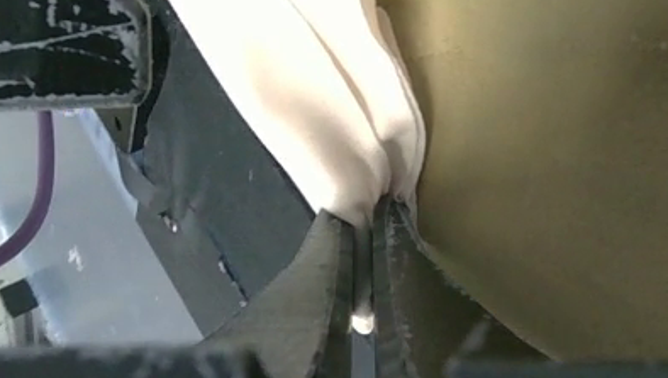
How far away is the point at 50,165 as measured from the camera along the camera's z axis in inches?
12.02

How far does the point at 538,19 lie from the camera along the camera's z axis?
11.1 cm

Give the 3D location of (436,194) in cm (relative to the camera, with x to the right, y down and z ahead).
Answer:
(2.0, 0.1, 14.2)

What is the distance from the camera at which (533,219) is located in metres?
0.128

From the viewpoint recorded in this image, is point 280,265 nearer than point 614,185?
No

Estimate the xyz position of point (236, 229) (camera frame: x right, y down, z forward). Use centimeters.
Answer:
(-3.2, 1.2, 24.2)

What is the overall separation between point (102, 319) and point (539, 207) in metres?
0.390

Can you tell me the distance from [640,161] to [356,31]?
5.0cm

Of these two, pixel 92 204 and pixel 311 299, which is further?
pixel 92 204

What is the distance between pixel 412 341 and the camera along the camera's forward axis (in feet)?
0.263

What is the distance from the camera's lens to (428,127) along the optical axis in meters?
0.138

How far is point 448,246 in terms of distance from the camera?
144 mm

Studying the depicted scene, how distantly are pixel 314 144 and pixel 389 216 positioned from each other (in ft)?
0.060

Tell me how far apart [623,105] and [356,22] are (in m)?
0.045

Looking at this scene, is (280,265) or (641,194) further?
(280,265)

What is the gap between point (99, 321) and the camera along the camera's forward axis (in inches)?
18.70

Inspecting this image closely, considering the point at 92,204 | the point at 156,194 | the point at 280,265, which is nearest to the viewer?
the point at 280,265

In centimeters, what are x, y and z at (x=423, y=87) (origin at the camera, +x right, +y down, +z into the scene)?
(1.6, -1.9, 13.5)

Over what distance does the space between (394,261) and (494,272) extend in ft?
0.125

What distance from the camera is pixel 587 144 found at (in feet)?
0.375

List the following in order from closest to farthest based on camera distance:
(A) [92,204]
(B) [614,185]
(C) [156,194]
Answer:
(B) [614,185] → (C) [156,194] → (A) [92,204]

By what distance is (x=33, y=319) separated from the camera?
0.675m

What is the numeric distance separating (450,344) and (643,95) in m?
0.050
